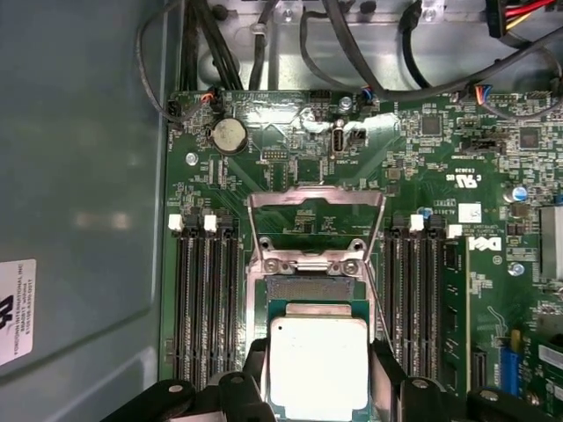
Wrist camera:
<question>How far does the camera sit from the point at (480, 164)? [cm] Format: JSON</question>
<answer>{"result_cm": 20.7}</answer>
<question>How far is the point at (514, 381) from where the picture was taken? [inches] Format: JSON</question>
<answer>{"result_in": 7.5}</answer>
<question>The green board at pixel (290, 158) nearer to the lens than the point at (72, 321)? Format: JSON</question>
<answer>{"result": false}</answer>
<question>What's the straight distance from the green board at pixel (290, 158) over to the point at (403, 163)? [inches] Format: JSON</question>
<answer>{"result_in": 2.7}</answer>
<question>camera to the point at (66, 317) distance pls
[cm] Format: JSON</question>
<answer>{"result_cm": 12.8}</answer>
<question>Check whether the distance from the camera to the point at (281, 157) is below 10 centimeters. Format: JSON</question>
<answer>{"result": false}</answer>
